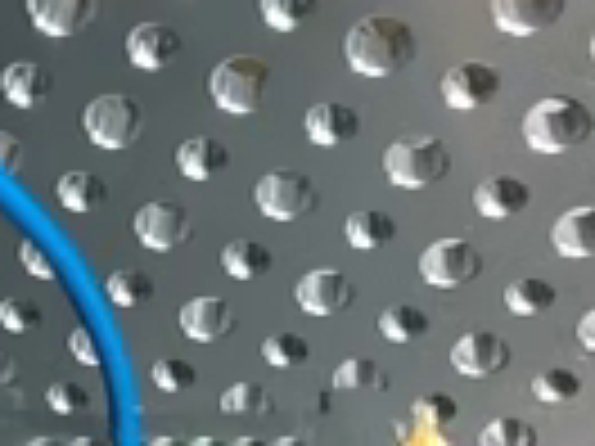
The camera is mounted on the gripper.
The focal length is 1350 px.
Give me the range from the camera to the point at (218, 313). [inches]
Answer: 8.9 inches
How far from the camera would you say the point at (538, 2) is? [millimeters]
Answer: 191 millimeters
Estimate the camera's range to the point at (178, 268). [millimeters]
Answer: 217 millimeters
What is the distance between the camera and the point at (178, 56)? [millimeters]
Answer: 194 millimeters
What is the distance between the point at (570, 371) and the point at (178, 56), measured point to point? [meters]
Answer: 0.086 meters
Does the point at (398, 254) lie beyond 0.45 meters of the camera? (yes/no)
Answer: No
